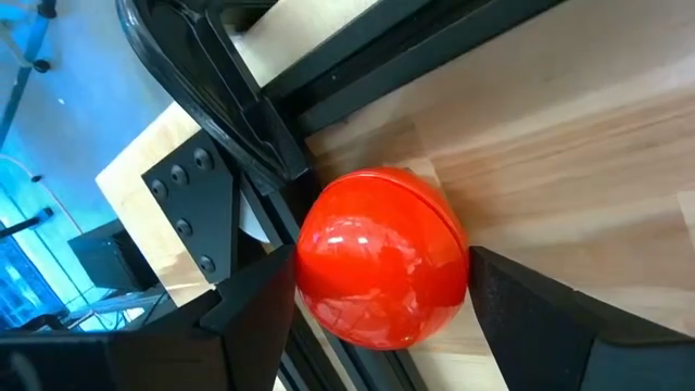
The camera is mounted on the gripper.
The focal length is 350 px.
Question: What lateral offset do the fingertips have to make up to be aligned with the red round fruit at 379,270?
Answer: 0.2 cm left.

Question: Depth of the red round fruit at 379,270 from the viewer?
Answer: 9.4 cm.

